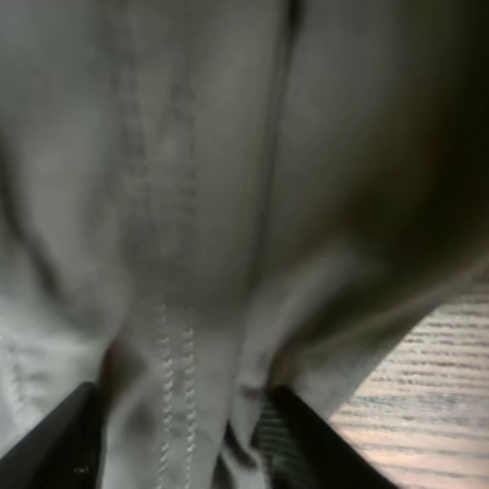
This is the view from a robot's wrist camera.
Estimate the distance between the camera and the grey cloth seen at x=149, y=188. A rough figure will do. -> About 9 cm
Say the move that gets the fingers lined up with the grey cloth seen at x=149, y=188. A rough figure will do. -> 1 cm to the left and 4 cm up
